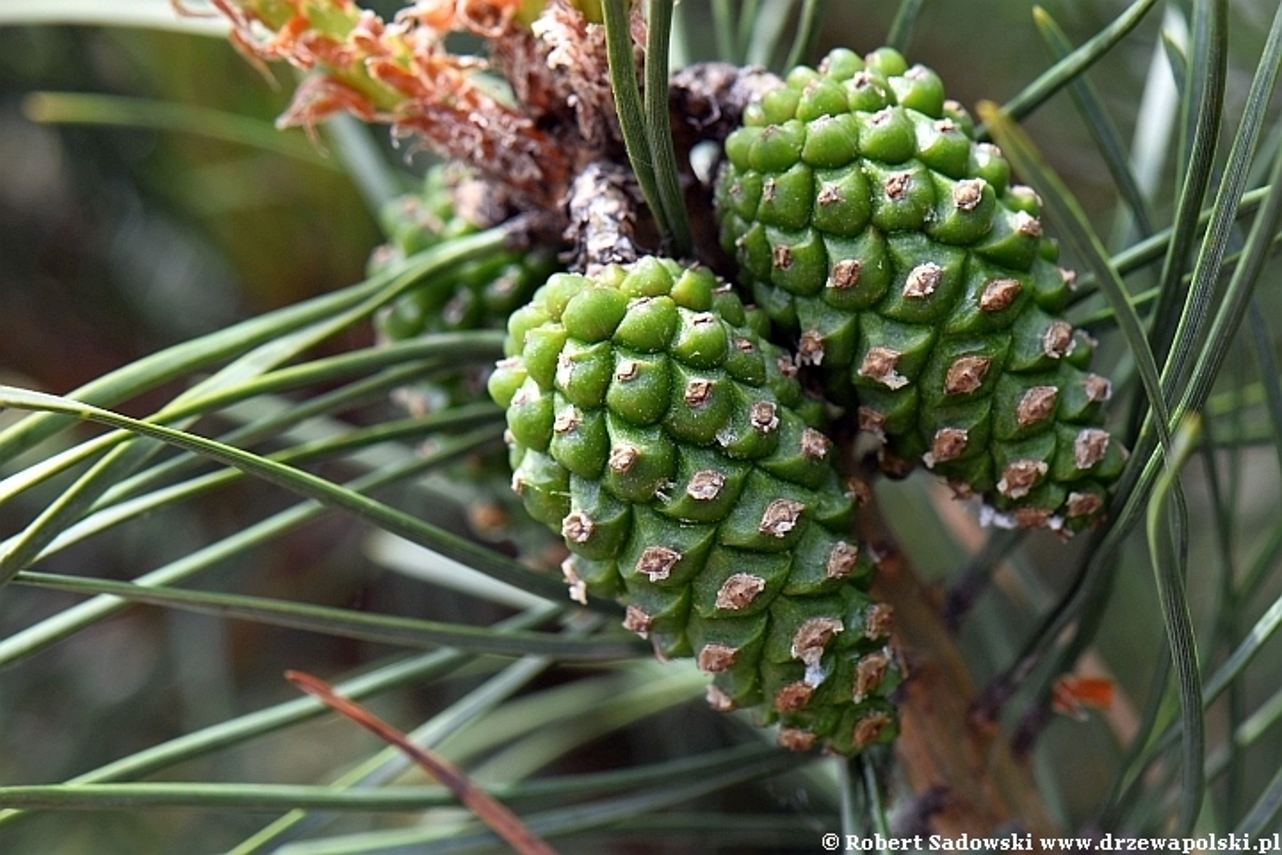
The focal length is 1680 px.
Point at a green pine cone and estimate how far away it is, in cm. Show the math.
Pixel: (700, 494)
Edges: (554, 276), (868, 743)
Size in pixels = √((868 − 554)² + (743 − 276)²) = 563 px
Physical size ≈ 3.8 cm
Distance from the camera = focal length × physical size ÷ size in pixels = 1680 × 3.8 ÷ 563 = 11.3 cm
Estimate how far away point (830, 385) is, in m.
0.121
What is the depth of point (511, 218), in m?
0.138
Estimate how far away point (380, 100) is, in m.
0.132
